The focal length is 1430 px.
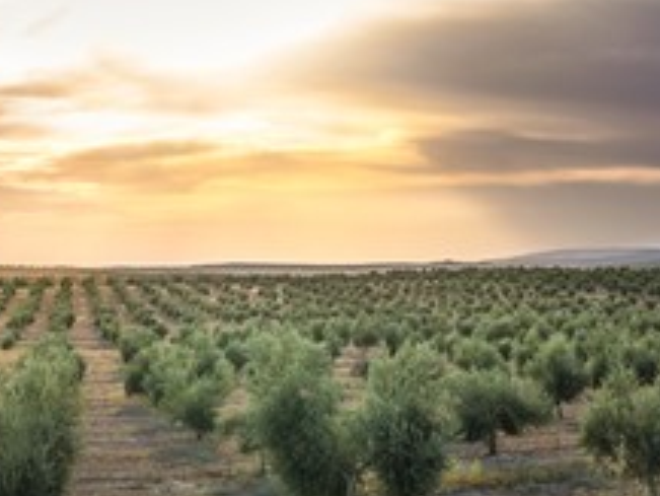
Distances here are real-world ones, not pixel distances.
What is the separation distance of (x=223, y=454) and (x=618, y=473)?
13.0 meters

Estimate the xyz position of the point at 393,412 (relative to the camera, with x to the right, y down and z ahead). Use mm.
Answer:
(1186, 3088, 26818)

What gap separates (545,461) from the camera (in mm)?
35673

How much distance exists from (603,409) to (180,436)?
1715cm

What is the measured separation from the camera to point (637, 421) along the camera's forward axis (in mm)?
29066

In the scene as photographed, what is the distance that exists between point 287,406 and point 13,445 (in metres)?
5.34

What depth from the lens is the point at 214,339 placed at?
69237 mm

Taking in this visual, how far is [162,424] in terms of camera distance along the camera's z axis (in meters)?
47.0

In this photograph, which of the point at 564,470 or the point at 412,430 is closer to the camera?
the point at 412,430

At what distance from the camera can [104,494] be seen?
3189cm

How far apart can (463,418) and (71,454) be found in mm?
12658

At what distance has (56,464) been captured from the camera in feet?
88.5

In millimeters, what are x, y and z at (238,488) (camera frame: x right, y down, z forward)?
(-2113, 5545, 32695)

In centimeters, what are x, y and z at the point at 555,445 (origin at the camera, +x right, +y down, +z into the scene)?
(608, 537, 3897)

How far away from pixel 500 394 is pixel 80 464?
11323 millimetres

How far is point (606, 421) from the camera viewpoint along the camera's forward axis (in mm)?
29724

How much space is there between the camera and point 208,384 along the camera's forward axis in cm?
4252

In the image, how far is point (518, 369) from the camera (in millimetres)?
55128

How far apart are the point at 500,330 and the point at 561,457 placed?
4453cm
